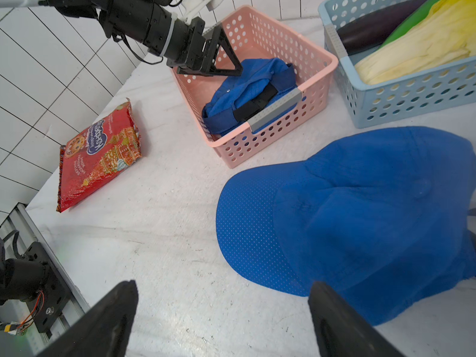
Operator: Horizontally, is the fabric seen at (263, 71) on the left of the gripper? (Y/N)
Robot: N
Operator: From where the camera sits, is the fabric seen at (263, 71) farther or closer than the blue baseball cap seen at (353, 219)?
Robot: farther
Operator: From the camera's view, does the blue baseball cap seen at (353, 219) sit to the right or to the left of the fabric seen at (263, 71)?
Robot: right
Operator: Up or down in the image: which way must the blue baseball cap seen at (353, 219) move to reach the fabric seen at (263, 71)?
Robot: up
